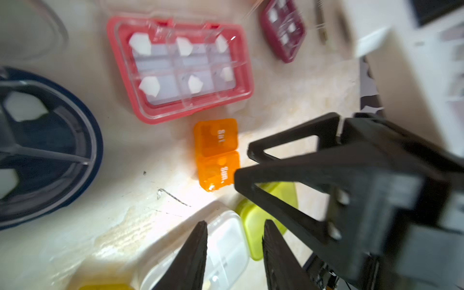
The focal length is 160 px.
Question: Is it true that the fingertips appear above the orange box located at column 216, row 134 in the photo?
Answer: no

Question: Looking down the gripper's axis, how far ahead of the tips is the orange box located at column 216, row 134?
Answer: 0.069 m

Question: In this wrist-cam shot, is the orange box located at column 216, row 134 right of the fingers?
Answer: no

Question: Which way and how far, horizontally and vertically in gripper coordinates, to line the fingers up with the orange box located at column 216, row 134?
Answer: left by 0.014 m and up by 0.028 m

